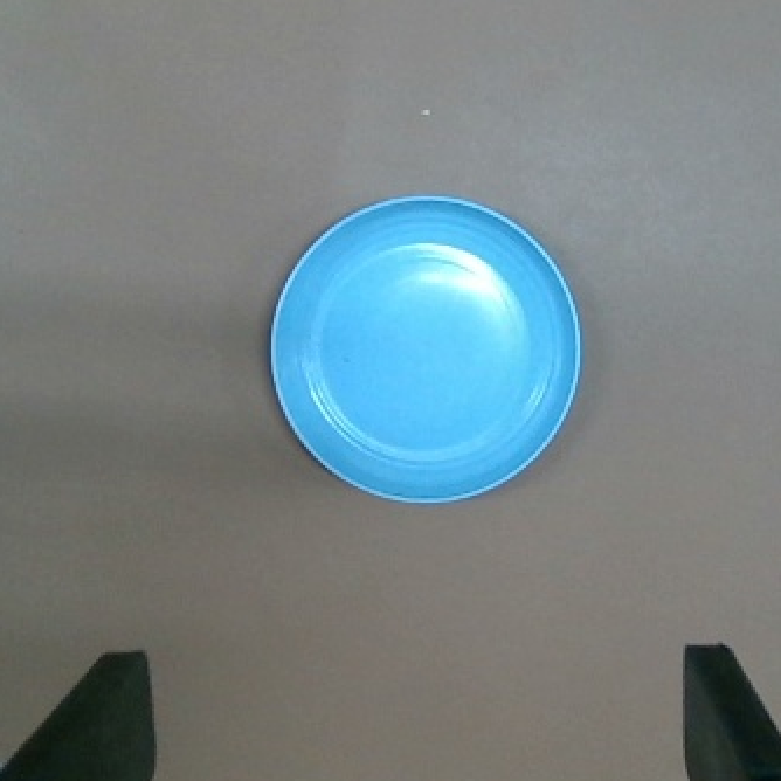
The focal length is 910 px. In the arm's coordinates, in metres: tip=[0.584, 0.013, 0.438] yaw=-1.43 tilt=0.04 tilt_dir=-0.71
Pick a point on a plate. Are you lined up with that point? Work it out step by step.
Plate: at (429, 330)
Where the gripper would land: (435, 366)
Error right in the picture ≈ -0.004 m
Error up in the picture ≈ 0.023 m
Picture right, in the arm's axes = (cos(yaw), sin(yaw)) = (cos(-1.43), sin(-1.43)) = (0.140, -0.990)
Picture up, in the arm's axes = (-sin(yaw), cos(yaw)) = (0.990, 0.140)
Move = error right × picture right + error up × picture up = -0.004 × (0.140, -0.990) + 0.023 × (0.990, 0.140) = (0.022, 0.007) m
Target = tip + move = (0.584, 0.013) + (0.022, 0.007) = (0.606, 0.020) m
Length of the move = √(0.022² + 0.007²) = 0.023 m
Lined up (within 0.02 m)? 0.023 ≥ 0.02, so no
